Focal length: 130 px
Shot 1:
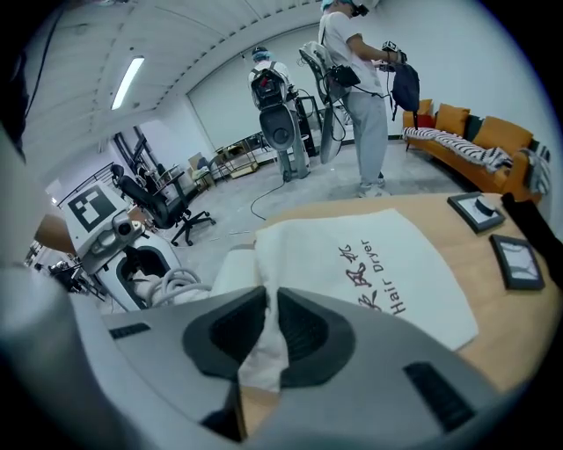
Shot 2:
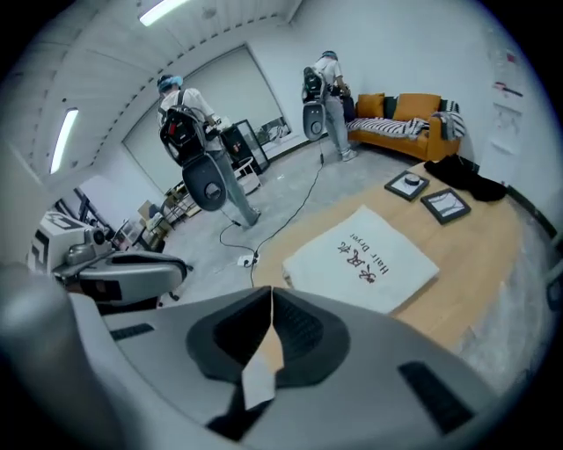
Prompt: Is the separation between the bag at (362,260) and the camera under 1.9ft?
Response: Yes.

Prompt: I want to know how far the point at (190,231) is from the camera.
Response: That's 7.0ft.

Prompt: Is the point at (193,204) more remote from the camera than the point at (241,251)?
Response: Yes.

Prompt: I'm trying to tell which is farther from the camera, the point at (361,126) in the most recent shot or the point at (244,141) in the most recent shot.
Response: The point at (244,141) in the most recent shot.

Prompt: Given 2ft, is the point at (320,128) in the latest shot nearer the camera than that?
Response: No.

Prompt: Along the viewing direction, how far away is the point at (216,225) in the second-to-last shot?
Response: The point at (216,225) in the second-to-last shot sits about 4.9ft away.

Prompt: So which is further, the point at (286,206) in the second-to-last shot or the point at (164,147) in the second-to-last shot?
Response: The point at (164,147) in the second-to-last shot, by depth.

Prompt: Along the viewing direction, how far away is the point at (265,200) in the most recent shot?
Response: Maybe 5.3ft.

